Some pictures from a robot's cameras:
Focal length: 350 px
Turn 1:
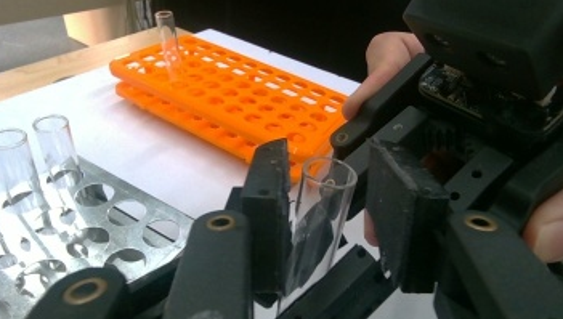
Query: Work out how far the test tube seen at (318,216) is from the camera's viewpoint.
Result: 8.8 cm
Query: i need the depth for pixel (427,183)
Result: 7.5 cm
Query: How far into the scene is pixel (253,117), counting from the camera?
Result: 32.7 cm
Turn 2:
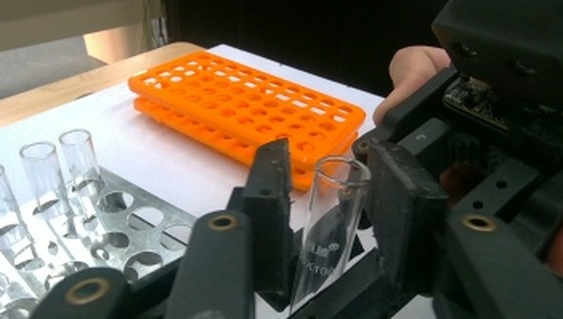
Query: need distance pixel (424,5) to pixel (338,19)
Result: 26.7 cm
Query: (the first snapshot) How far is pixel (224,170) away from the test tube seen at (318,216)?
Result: 25.3 cm
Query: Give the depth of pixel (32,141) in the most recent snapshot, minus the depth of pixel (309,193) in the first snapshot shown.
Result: 27.4 cm
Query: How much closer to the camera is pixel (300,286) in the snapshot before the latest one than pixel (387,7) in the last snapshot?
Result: 89.4 cm
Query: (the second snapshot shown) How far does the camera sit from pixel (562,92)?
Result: 9.0 cm
